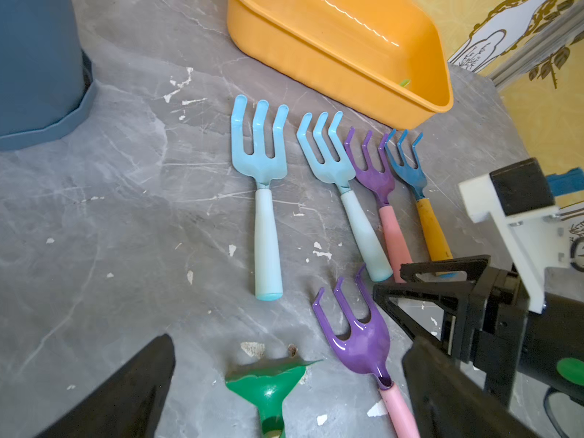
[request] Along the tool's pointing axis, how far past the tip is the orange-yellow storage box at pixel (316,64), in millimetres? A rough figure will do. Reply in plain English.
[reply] 299 mm forward.
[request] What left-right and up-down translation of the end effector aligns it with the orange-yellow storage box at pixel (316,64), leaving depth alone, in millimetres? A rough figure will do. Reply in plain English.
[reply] That's 40 mm to the right and 105 mm up.
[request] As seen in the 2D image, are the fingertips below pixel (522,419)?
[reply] No.
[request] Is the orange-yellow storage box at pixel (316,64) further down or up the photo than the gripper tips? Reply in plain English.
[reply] The orange-yellow storage box at pixel (316,64) is further up in the photo.
